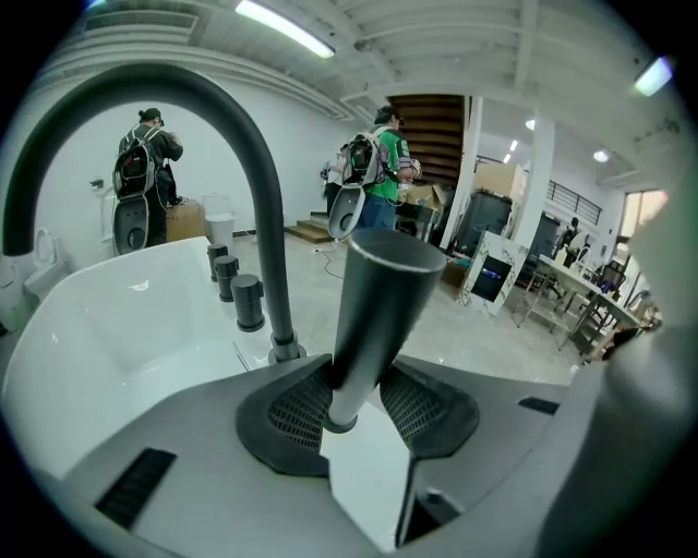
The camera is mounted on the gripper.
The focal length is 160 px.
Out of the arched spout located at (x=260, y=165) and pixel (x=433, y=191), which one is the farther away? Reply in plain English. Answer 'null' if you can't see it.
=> Pixel (x=433, y=191).
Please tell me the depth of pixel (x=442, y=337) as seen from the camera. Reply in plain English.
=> Roughly 1.112 meters.
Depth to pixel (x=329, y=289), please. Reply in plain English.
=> About 1.474 meters.
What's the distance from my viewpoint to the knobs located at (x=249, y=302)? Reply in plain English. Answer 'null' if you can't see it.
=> 0.219 meters.
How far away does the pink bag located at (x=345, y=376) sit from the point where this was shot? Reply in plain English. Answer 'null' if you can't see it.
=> null
